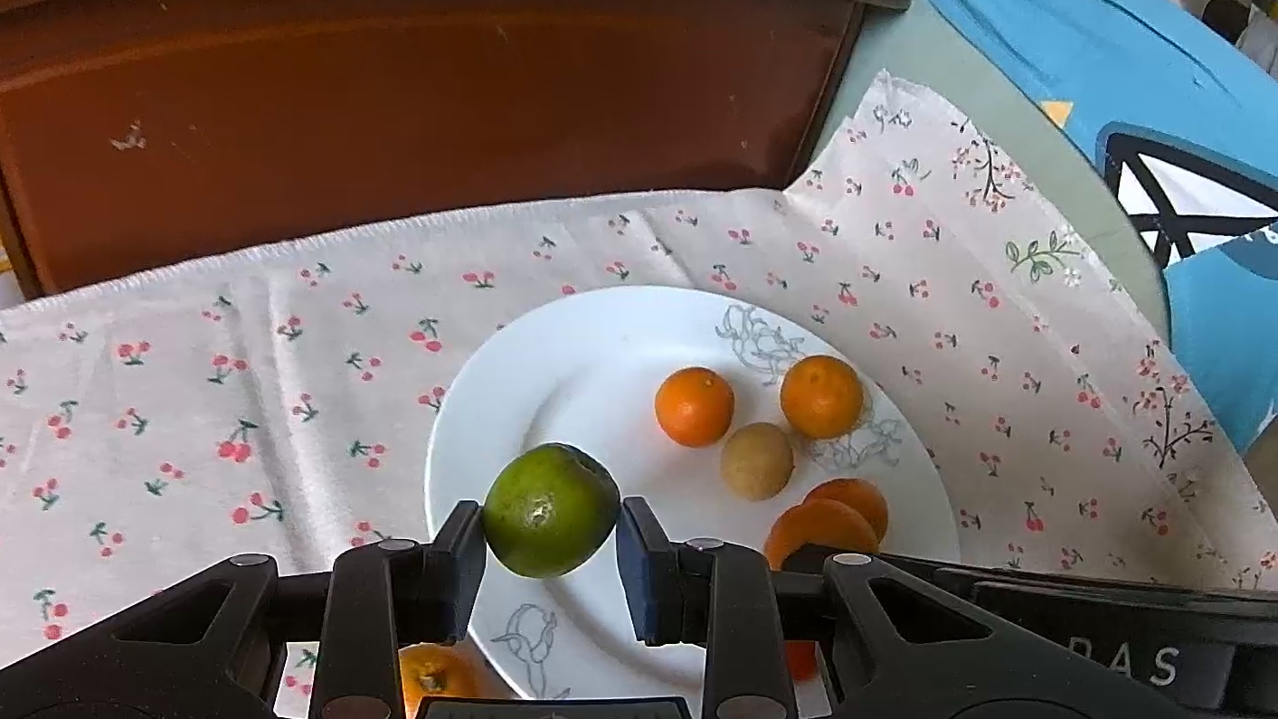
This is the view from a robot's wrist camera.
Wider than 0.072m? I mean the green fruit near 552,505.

No.

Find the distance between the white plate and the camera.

0.263m.

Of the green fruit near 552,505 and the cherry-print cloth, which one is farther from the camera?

The cherry-print cloth.

